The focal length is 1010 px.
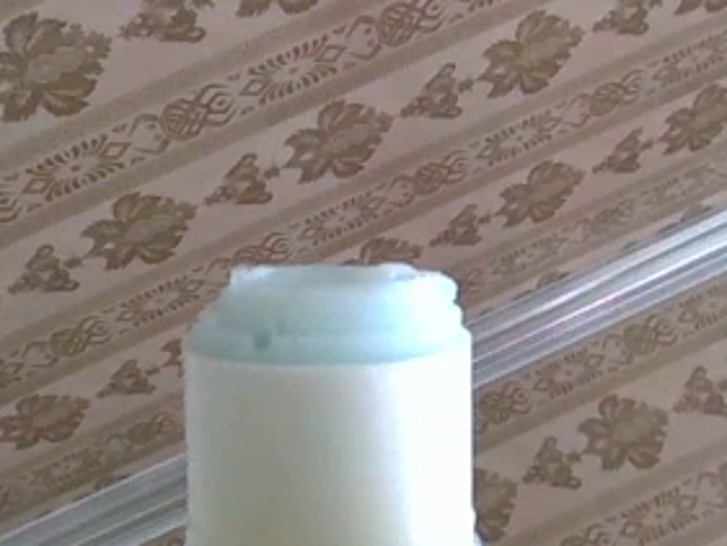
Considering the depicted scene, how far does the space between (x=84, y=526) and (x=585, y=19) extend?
0.56 m

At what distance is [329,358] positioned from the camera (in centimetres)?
7.3

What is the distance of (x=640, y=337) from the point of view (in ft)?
2.83

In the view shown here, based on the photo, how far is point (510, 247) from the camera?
80.5 cm

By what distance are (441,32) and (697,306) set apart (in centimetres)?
39.4

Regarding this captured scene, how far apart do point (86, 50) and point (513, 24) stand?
261 millimetres

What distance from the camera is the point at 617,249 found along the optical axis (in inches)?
34.33

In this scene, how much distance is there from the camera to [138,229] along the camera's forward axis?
24.71 inches

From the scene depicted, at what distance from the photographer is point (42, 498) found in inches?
31.79

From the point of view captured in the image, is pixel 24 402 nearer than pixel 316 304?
No

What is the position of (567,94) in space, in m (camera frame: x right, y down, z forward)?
(0.138, -0.121, 0.694)

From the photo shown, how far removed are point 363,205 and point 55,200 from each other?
21.3 centimetres

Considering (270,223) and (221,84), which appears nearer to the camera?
(221,84)

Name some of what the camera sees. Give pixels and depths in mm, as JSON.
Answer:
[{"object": "glue stick", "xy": [327, 446], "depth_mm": 73}]

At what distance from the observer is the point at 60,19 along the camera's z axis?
497 millimetres

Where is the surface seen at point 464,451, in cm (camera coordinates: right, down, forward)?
(0.8, 1.4, 8.0)

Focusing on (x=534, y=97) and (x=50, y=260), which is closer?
(x=50, y=260)

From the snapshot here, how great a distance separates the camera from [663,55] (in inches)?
27.74
